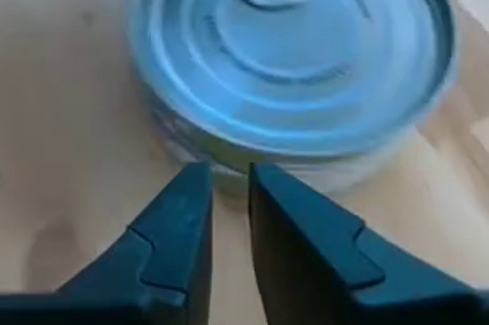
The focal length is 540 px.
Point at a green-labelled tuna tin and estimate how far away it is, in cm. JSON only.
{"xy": [294, 35], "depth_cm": 13.6}
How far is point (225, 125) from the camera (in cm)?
12.3
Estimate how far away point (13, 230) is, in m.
0.141
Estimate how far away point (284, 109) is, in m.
0.125
